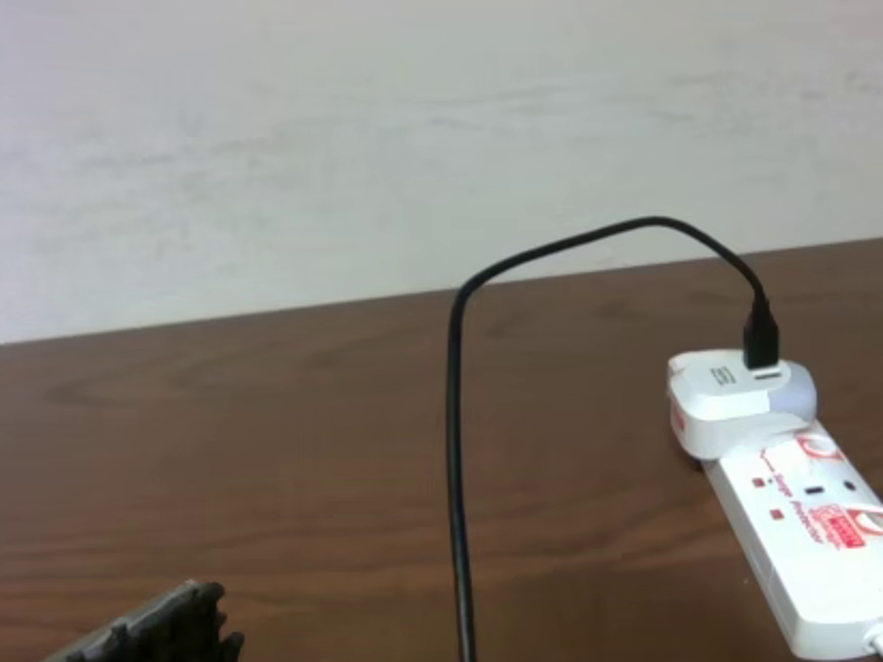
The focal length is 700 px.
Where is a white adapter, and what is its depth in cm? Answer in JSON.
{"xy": [740, 405], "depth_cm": 33.3}
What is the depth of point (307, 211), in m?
0.576
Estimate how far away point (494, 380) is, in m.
0.476
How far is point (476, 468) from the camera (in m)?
0.396
